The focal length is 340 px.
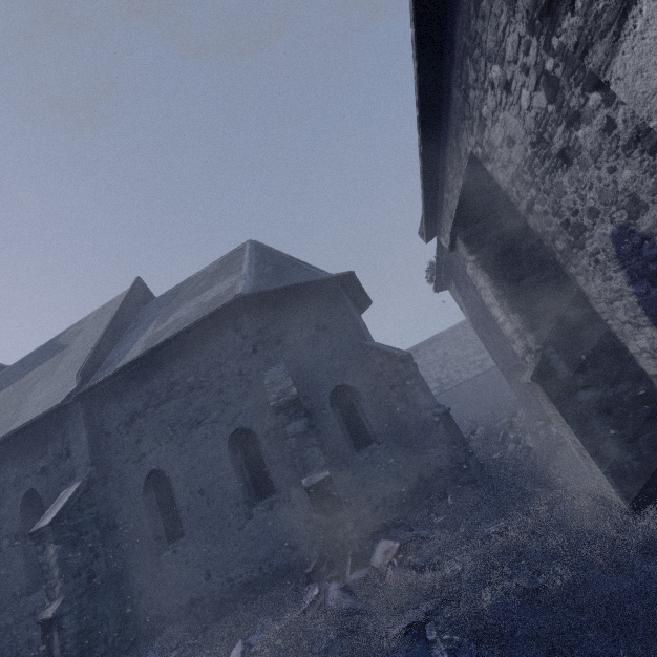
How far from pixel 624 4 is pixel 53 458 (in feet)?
46.0

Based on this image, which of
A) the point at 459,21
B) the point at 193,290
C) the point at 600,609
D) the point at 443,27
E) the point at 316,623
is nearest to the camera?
the point at 600,609

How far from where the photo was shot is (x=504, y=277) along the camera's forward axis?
16.8 ft

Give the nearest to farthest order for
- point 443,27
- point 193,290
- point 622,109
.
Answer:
1. point 622,109
2. point 443,27
3. point 193,290

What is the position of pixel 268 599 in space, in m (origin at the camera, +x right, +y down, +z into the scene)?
(-1.32, 5.96, 7.43)

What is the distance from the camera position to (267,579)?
8.07m

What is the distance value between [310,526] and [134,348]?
788 cm

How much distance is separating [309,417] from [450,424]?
12.6 feet

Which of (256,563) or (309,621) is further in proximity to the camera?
(256,563)

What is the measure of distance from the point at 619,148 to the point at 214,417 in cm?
951

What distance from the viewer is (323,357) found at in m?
9.90

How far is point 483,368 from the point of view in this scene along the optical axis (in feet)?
106

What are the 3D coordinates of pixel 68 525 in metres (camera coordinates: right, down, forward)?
(-6.55, 4.97, 8.57)

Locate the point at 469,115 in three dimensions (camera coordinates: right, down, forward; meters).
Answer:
(2.17, -3.26, 5.11)

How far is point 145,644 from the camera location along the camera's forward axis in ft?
28.0

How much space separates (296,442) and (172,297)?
9.47m

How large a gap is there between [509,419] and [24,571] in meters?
17.1

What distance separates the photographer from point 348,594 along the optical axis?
5.73 metres

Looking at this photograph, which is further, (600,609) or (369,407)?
(369,407)

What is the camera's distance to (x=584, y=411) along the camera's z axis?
4505 millimetres

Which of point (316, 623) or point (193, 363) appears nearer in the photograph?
point (316, 623)

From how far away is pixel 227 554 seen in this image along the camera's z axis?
8.46 meters

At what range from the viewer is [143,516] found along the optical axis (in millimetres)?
9345
